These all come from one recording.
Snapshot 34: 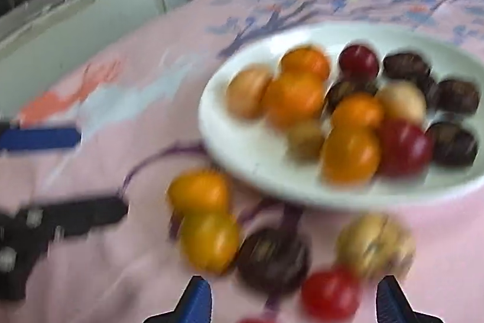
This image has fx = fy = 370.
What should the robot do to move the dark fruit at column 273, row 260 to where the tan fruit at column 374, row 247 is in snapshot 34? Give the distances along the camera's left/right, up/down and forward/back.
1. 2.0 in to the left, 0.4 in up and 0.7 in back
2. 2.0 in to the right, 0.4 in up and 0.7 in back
2. 2.0 in to the right, 0.4 in up and 0.7 in back

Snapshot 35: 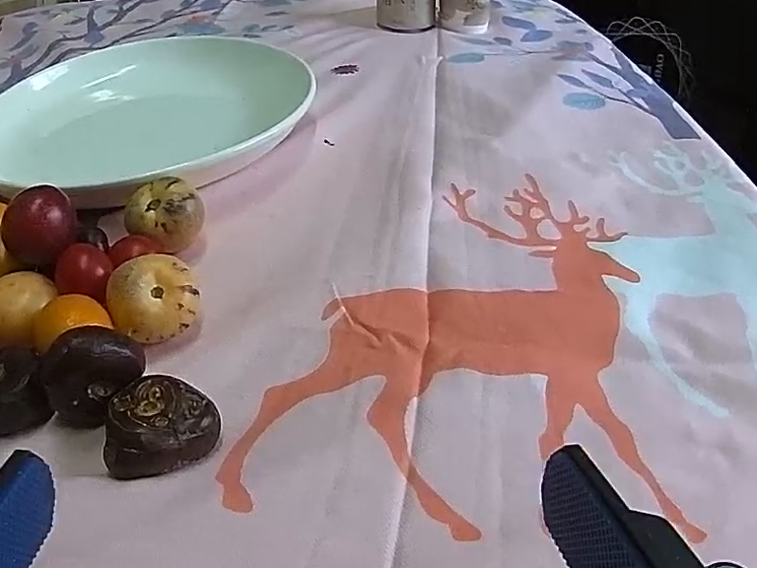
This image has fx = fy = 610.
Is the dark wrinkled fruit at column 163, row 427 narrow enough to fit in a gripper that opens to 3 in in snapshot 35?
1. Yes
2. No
1. Yes

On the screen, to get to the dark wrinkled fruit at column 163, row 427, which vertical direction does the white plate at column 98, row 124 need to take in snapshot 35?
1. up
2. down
2. down

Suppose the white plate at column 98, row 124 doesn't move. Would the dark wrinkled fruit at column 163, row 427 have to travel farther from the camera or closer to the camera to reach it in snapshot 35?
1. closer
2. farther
2. farther

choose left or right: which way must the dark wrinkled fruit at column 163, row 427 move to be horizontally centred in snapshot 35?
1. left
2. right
2. right

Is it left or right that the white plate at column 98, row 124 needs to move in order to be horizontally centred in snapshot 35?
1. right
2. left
1. right

